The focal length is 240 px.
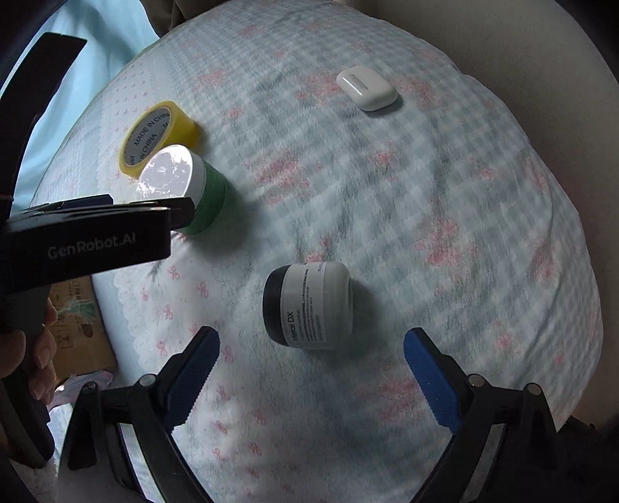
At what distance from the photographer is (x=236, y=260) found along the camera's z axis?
0.189 m

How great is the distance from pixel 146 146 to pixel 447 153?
33.4cm

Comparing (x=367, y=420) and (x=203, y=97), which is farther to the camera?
(x=203, y=97)

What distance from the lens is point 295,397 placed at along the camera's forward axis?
164mm

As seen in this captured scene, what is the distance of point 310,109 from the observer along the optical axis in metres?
0.188

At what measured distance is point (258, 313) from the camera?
0.590ft

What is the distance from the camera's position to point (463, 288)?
0.484 ft

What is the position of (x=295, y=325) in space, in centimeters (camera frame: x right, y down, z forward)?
(-0.8, 3.3, 12.6)

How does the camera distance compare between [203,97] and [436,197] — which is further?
[203,97]

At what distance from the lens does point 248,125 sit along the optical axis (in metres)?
0.198

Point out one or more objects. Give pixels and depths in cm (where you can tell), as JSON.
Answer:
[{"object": "black lid", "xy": [274, 305], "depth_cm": 12.9}, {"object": "beige wall", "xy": [561, 77]}, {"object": "white earbud case", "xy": [366, 88], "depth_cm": 16.4}]

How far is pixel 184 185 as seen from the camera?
0.147m

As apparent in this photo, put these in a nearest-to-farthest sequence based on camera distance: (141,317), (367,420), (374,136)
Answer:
(367,420) → (374,136) → (141,317)

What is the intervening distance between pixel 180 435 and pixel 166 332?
0.397 feet

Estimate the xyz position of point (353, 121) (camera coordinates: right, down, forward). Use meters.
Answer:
(0.039, -0.126, 0.179)

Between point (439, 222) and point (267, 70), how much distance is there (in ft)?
0.806

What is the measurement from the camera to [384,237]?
0.540 ft

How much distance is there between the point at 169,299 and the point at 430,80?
34.9 cm
